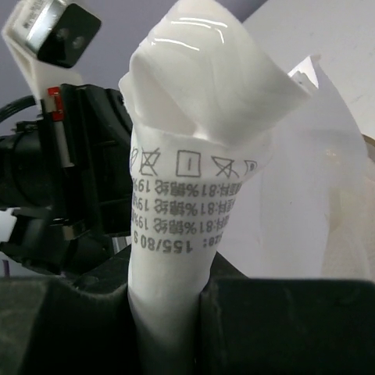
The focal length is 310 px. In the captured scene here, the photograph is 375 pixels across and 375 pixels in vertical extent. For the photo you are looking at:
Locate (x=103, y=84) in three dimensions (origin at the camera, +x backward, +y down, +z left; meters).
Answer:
(-0.607, -0.204, 0.166)

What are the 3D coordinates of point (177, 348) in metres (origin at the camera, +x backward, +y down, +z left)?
(-0.067, 0.035, 0.002)

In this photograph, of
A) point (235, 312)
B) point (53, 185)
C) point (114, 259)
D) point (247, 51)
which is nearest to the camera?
point (235, 312)

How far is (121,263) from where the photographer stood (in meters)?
0.089

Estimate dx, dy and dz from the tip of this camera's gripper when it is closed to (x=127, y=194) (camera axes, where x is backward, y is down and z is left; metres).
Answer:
(-0.058, -0.013, 0.034)

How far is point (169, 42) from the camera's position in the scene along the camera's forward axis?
6.5 centimetres

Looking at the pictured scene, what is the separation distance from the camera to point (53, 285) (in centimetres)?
3.4

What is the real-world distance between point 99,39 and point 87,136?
0.437 meters

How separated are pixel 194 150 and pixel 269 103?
1.9cm

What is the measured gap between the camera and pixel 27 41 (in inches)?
7.16

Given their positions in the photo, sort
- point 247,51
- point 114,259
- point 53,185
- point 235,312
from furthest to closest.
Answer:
point 53,185 > point 114,259 > point 247,51 > point 235,312

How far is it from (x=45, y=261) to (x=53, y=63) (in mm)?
280

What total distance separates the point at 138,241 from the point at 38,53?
168mm

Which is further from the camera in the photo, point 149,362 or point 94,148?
point 94,148

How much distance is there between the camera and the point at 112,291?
0.132ft

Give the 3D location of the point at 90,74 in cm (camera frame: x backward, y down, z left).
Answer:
(-58.6, -21.7, 18.6)

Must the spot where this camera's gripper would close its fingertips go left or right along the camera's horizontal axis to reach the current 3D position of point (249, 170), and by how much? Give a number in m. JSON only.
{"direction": "right", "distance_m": 0.020}

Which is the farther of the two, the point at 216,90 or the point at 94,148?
the point at 94,148

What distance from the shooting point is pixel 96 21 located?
204mm

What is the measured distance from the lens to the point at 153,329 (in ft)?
0.206

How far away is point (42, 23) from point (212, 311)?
20.5 centimetres

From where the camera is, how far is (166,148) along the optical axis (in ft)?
0.204

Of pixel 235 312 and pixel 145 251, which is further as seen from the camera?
pixel 145 251

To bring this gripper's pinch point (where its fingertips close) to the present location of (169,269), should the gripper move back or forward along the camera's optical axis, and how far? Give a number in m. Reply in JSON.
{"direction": "back", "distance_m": 0.084}

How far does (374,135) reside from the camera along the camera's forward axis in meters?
0.332

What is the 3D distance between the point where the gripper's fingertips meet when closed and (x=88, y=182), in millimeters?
78

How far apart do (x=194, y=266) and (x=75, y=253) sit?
1.346 feet
